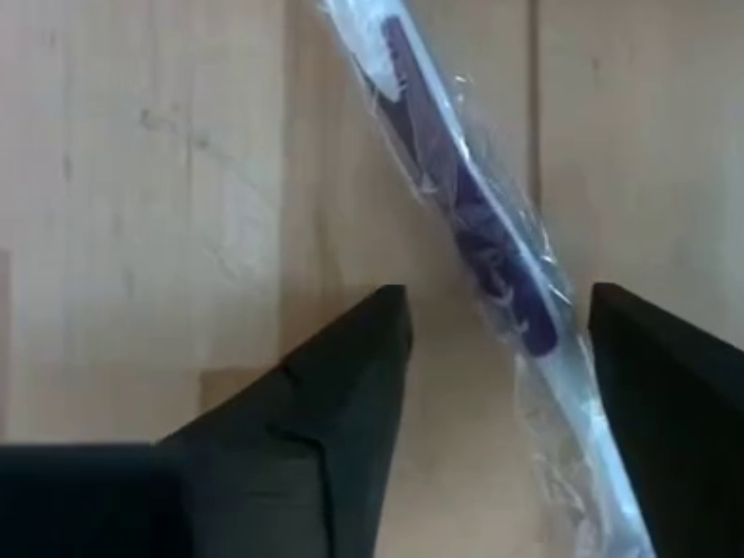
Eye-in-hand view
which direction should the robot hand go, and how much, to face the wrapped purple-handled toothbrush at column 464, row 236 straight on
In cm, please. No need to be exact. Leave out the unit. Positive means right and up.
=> [-1, 2]
